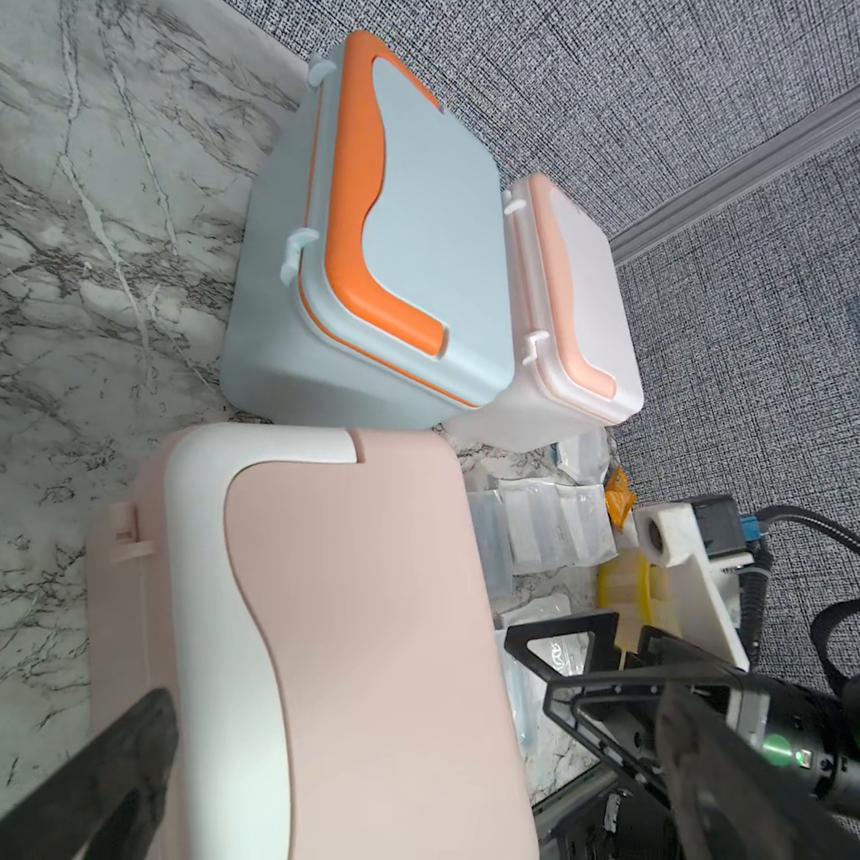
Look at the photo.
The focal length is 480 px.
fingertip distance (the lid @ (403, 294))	0.207 m
